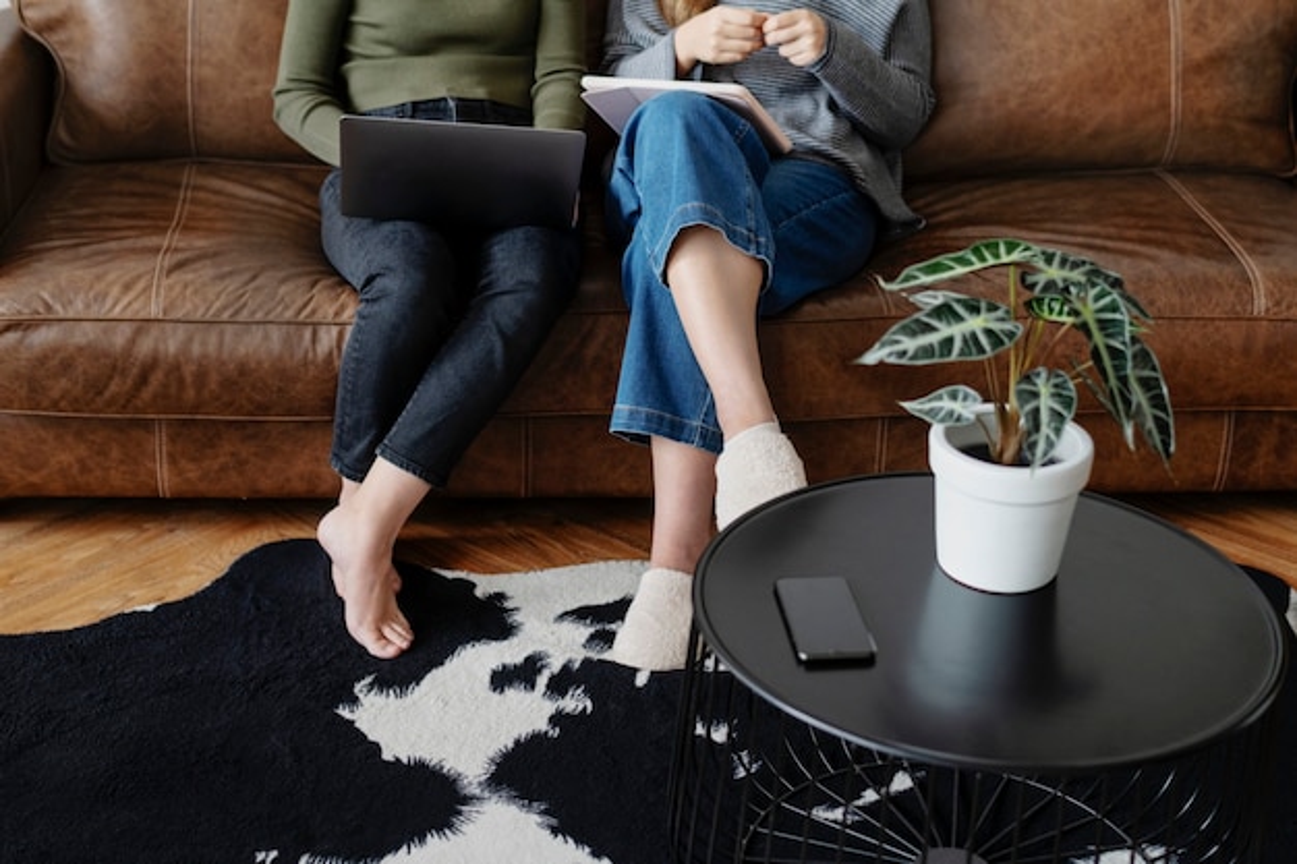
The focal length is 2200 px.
the white ceramic plant pot distance to camera = 2.10 metres
lens-to-table top distance = 2.09 metres
lens-to-black smartphone distance = 2.11 metres
pixel (465, 148) camera depth = 2.78 metres
the laptop depth = 2.82 metres
pixel (305, 722) distance to camera = 2.64 metres
pixel (133, 295) camera distance = 2.92 metres
depth to pixel (431, 371) = 2.83 metres
